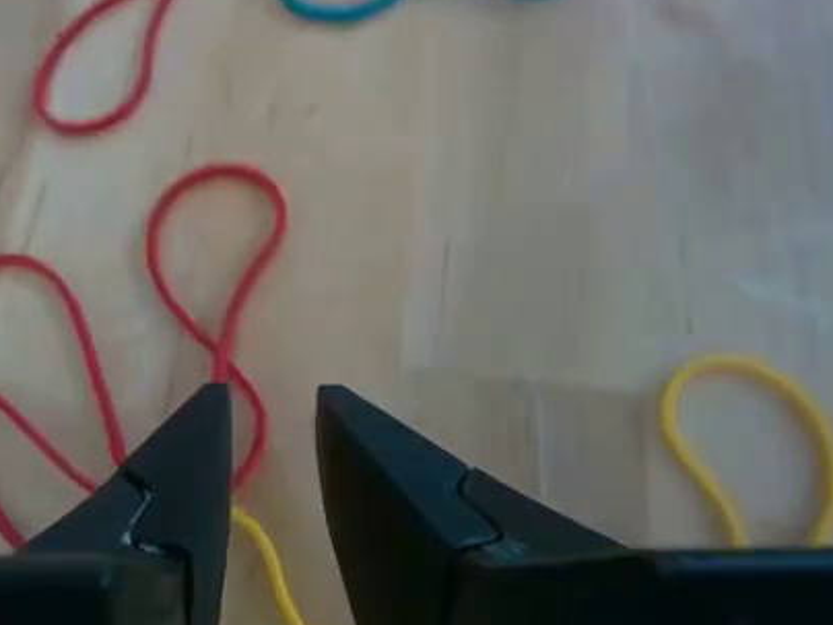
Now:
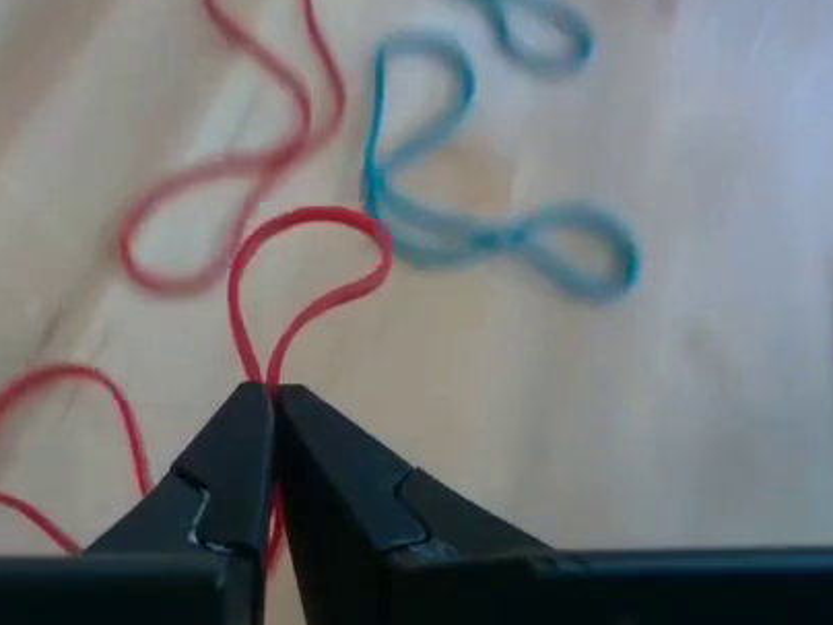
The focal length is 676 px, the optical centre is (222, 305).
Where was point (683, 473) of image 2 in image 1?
[670, 151]
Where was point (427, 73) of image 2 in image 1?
out of view
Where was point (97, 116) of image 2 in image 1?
out of view
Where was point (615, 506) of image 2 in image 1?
[594, 207]
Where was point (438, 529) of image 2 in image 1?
on the gripper
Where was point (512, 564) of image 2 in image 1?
on the gripper
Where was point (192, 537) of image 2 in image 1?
on the gripper
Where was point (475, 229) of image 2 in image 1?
out of view
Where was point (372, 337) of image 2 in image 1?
[302, 114]
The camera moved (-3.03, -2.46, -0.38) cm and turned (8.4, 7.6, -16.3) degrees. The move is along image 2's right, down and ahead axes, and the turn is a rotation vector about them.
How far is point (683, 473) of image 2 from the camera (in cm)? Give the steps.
In image 1: (670, 151)
Lens distortion: small
Corrected for the turn = (670, 151) rotated by (-8.4, -7.6, 16.3) degrees = (558, 367)
Shift in x = 558 - 683 = -125 px
Pixels from centre = 558 - 222 = 336 px
Depth = (focal length × move right - pixels from centre × move ahead) / shift = (676 × (-3.03) - 336 × (-0.38)) / (-125) = (-2048.28 - (-127.68)) / (-125) = -1920.6 / (-125) = 15.4 cm
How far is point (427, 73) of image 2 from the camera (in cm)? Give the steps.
In image 1: out of view, so can't triangulate
Depth ≈ 21.0 cm
